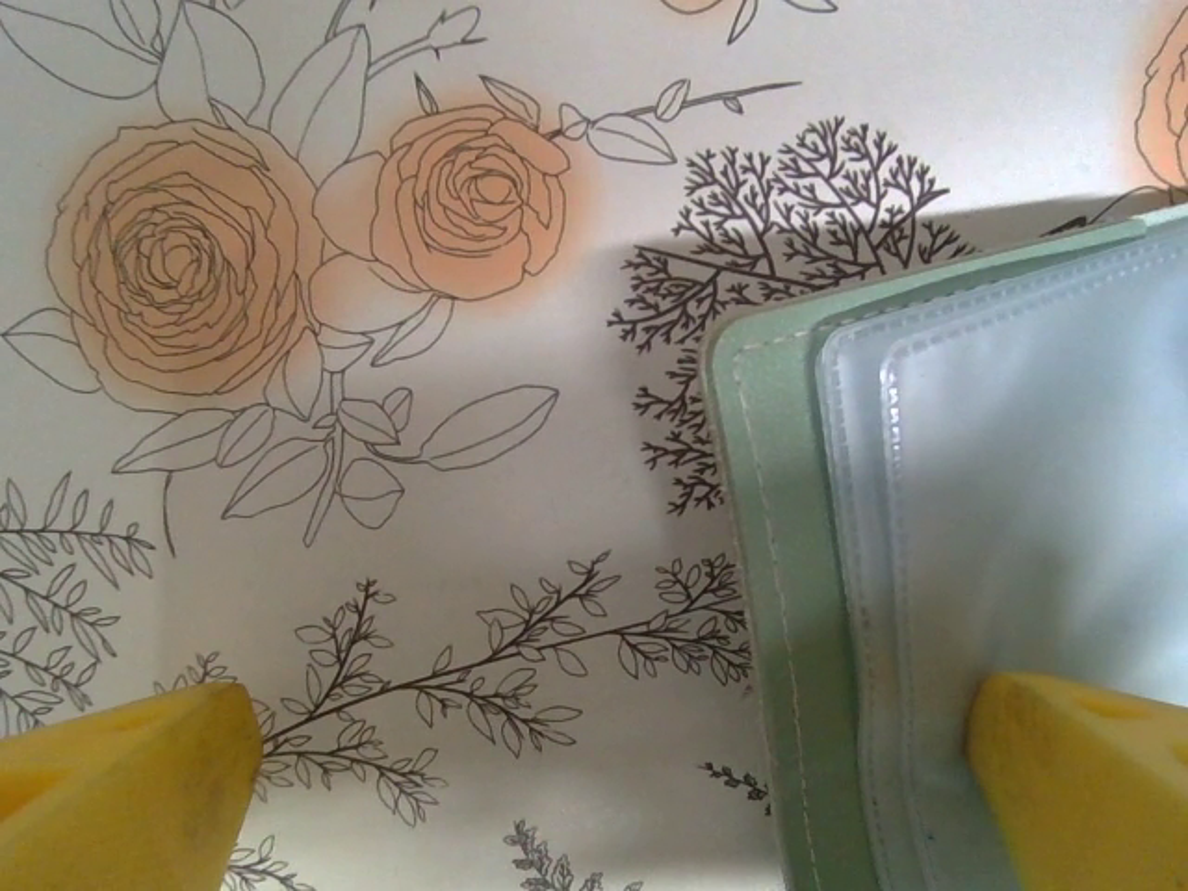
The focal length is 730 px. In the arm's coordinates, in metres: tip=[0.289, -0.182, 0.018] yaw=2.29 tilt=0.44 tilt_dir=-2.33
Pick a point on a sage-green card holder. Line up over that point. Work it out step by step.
Sage-green card holder: pixel (761, 357)
Going straight down, the gripper lands at: (615, 695)
Gap right in the picture ≈ 0.019 m
Gap up in the picture ≈ 0.044 m
Picture right, in the arm's axes = (cos(yaw), sin(yaw)) = (cos(2.29), sin(2.29)) = (-0.659, 0.752)
Picture up, in the arm's axes = (-sin(yaw), cos(yaw)) = (-0.752, -0.659)
Move = gap right × picture right + gap up × picture up = 0.019 × (-0.659, 0.752) + 0.044 × (-0.752, -0.659) = (-0.046, -0.015) m
Goal = tip + move = (0.289, -0.182) + (-0.046, -0.015) = (0.243, -0.197) m
Length of the move = √((-0.046)² + (-0.015)²) = 0.048 m
Lined up to begin with (within 0.02 m)? 0.048 ≥ 0.02, so no
